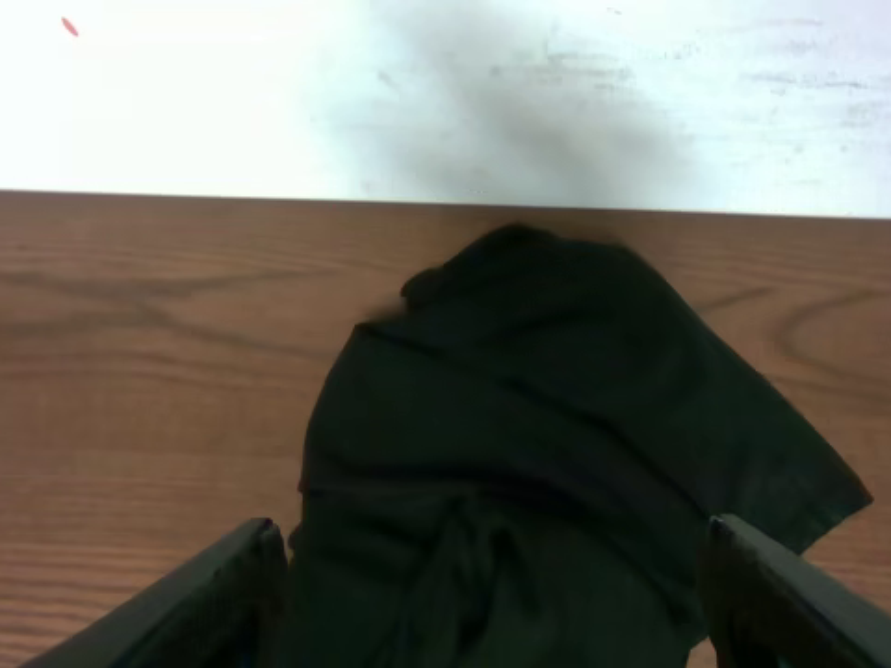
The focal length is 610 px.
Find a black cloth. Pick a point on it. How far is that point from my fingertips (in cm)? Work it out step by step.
Where the fingertips would meet: pixel (486, 547), depth ≈ 9.5 cm
Black cloth: pixel (544, 420), depth ≈ 39.6 cm
Forward = object depth − fingertip depth = 39.6 − 9.5 = 30.1 cm
Right of the fingertips ≈ 3.5 cm
Down from the fingertips ≈ 2.2 cm
Distance = √(forward² + right² + down²) = √(30.1² + 3.5² + 2.2²) = 30.4 cm
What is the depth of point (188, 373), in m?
0.442
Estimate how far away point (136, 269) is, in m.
0.473
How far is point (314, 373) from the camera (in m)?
0.441
